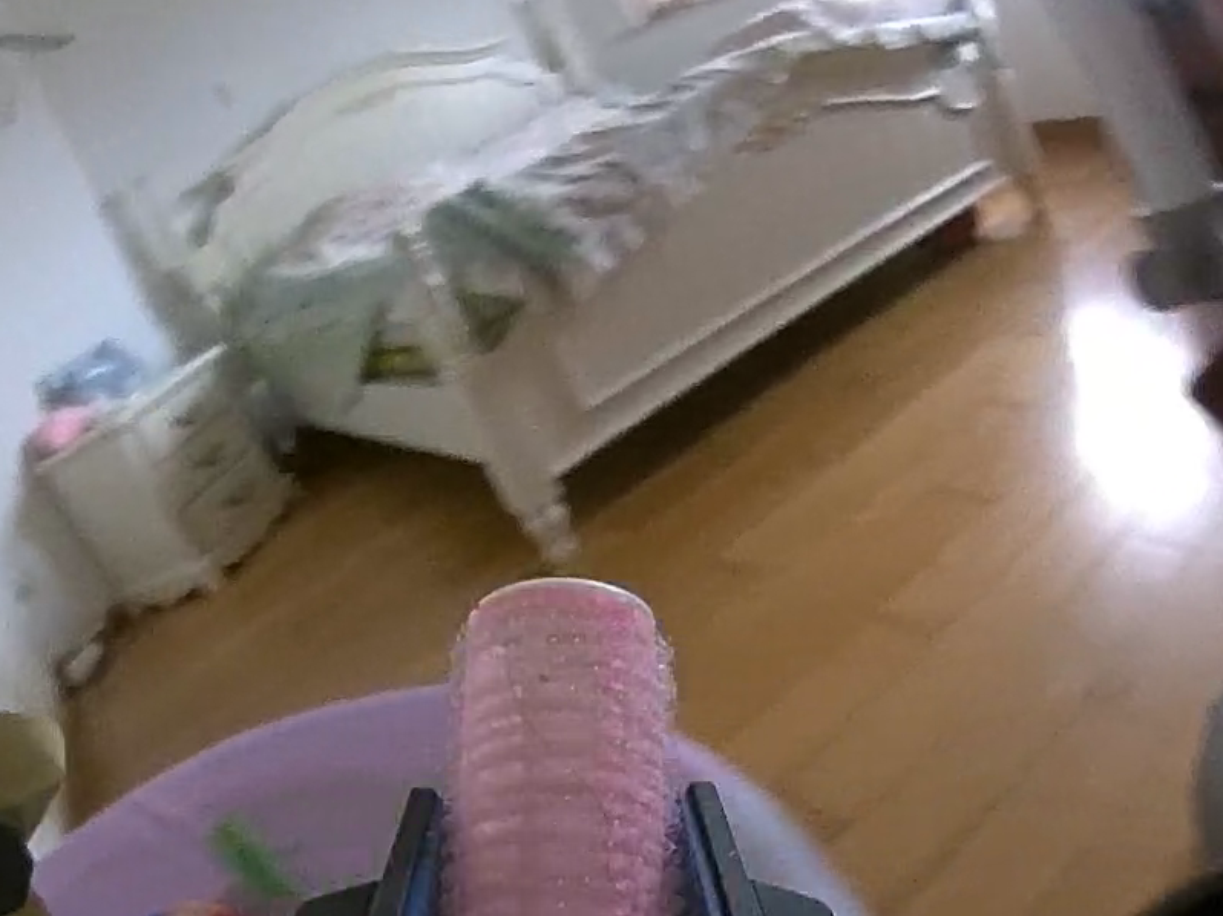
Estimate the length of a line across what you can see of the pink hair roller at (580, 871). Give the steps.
Real size ≈ 2.9 cm
Endpoints: (447, 869), (673, 874)
Size in the image = sqrt((673 - 447)^2 + (874 - 869)^2) = 226 px
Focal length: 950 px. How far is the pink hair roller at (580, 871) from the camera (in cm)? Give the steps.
Distance = focal length * real size / size in the image = 950 * 2.9 / 226 = 12.2 cm
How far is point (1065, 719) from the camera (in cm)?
99.2
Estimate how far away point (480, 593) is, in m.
1.93
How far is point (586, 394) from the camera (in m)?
1.83
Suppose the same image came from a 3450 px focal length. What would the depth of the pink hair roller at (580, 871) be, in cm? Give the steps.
Distance = focal length * real size / size in the image = 3450 * 2.9 / 226 = 44.3 cm
